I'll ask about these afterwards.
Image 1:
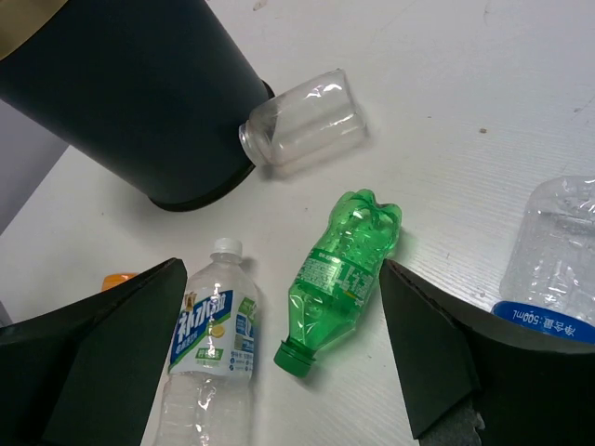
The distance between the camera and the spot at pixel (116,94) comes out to 32.4 cm.
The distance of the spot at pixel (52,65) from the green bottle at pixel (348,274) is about 28.9 cm.
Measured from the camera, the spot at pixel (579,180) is 23.9 cm away.
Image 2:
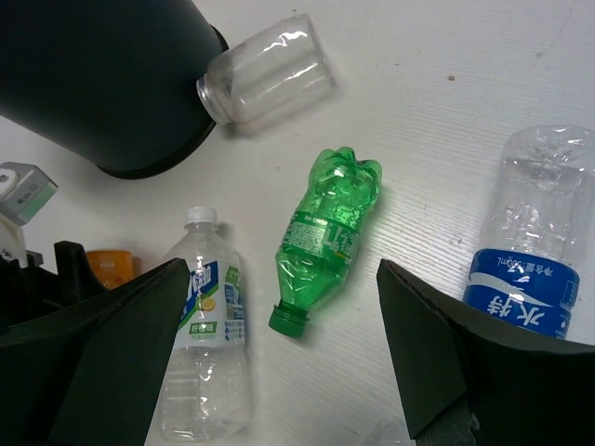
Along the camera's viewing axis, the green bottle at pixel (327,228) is 28.4 cm out.
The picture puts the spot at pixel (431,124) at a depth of 33.6 cm.
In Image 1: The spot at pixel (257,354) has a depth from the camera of 34.5 cm.
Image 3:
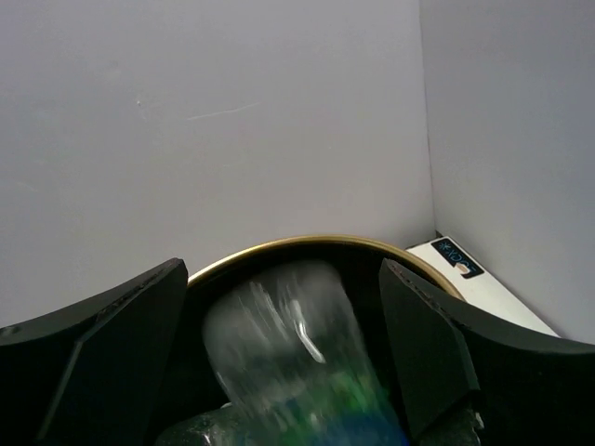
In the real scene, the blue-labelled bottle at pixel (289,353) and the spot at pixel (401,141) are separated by 43.5 cm, point to point.
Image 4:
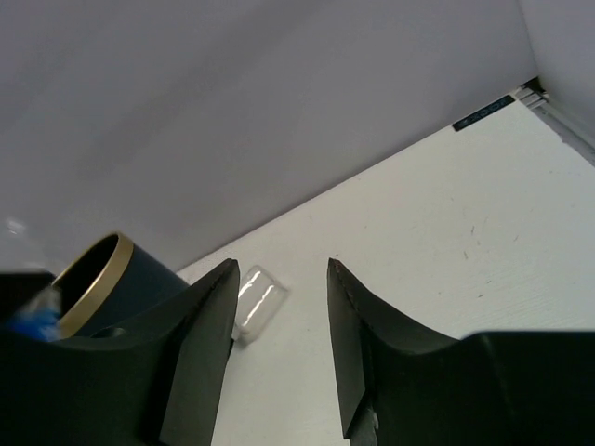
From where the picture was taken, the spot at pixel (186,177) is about 82.7 cm away.
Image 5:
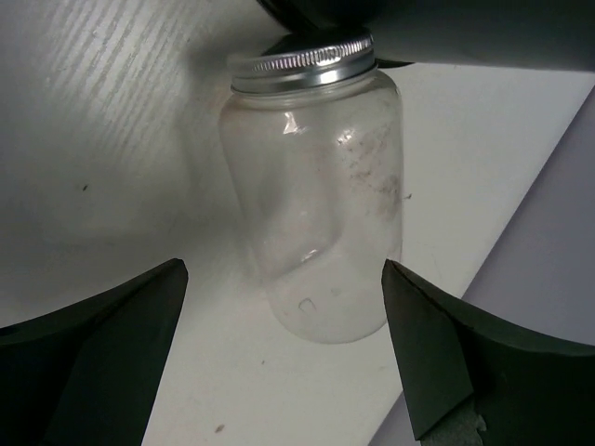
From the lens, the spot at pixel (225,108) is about 14.0 cm away.
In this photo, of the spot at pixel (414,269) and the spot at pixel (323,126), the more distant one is the spot at pixel (414,269).
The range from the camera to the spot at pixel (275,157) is 13.7 cm.
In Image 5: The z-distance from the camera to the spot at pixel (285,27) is 15.9 cm.
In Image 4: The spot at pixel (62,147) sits 78.6 cm from the camera.
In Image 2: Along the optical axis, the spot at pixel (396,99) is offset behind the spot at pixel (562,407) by 30.2 cm.
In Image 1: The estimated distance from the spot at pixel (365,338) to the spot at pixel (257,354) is 10.7 cm.
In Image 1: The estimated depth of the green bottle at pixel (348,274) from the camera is 28.1 cm.
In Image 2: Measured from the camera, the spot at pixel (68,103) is 31.2 cm away.
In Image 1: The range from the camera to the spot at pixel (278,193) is 42.0 cm.
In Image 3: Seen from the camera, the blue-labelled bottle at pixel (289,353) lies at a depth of 28.6 cm.
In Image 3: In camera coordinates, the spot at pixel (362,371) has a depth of 28.6 cm.
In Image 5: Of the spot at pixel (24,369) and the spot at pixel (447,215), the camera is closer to the spot at pixel (24,369).
